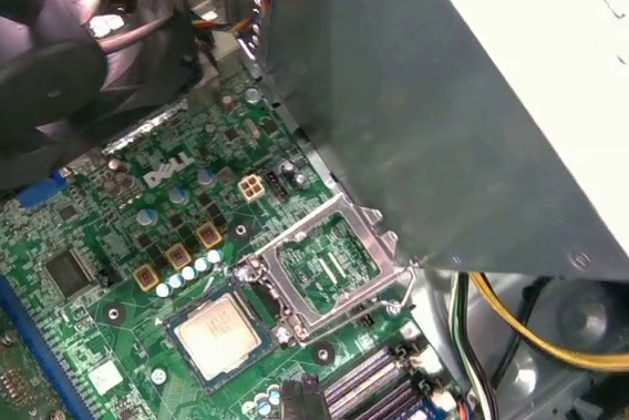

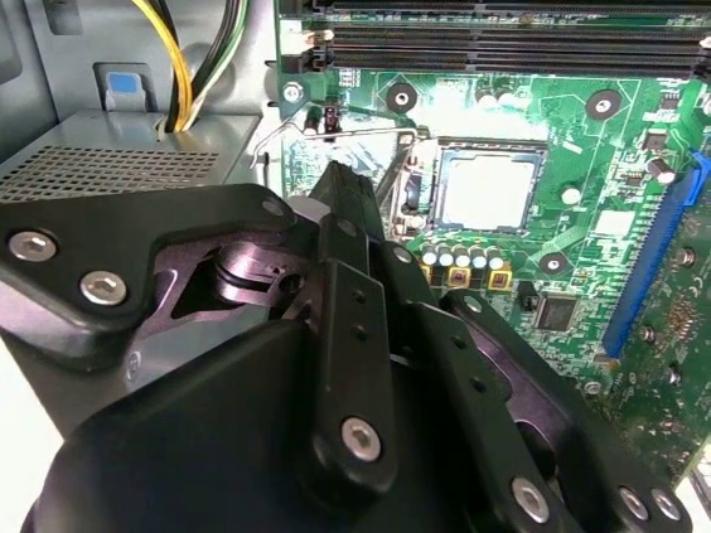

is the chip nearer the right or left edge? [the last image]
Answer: right
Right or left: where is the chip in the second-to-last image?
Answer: left
